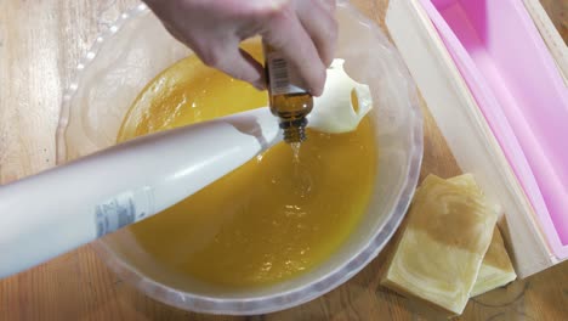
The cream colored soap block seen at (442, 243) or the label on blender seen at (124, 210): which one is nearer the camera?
label on blender
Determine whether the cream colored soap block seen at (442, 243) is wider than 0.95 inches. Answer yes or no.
yes
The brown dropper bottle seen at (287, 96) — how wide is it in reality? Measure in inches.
0.9
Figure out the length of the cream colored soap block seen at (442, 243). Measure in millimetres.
83
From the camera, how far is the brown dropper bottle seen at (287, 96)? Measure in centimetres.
43.5
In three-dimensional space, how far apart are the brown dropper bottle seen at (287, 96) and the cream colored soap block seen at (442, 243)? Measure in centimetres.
14.0
